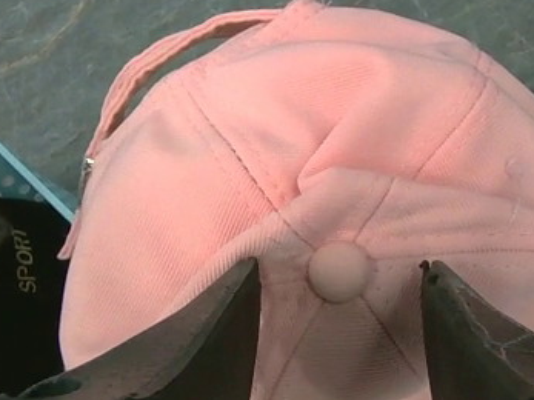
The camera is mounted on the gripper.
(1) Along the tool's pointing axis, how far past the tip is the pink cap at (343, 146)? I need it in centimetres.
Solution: In the gripper's forward direction, the gap from the tips to the pink cap at (343, 146) measures 3.0 cm.
